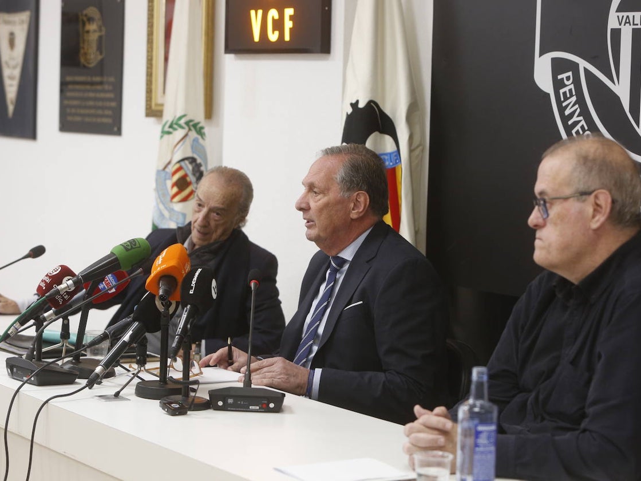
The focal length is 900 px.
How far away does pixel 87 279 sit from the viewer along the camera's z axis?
2.50m

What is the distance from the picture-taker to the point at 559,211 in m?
2.05

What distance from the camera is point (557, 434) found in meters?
2.03

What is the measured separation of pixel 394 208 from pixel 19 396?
170 centimetres

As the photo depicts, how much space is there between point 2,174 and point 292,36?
136 inches

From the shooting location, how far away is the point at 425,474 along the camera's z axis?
5.46 feet

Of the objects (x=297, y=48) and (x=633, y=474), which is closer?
(x=633, y=474)

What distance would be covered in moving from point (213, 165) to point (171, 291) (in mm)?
2258

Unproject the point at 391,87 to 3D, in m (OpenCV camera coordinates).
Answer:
(0.29, -0.63, 3.68)

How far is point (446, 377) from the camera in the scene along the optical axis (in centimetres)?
285

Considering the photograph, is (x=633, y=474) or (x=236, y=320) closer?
(x=633, y=474)

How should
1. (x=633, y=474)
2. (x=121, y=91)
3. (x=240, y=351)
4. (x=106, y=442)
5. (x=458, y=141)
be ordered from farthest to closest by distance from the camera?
(x=121, y=91) > (x=458, y=141) > (x=240, y=351) > (x=106, y=442) > (x=633, y=474)

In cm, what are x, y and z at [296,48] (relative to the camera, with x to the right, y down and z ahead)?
(-11, -84, 396)

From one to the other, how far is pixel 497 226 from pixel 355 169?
757 mm

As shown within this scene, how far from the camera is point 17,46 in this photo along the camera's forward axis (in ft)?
20.2

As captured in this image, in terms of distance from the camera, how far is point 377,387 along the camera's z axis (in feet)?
8.83

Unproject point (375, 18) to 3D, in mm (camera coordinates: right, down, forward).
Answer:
(224, -903, 3646)

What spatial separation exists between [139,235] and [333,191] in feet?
8.28

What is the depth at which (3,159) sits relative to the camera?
6552 mm

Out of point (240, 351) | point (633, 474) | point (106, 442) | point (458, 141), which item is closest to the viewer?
point (633, 474)

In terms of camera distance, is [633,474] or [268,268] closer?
[633,474]

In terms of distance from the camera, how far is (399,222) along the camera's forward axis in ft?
11.8

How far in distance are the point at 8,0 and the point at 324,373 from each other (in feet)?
15.2
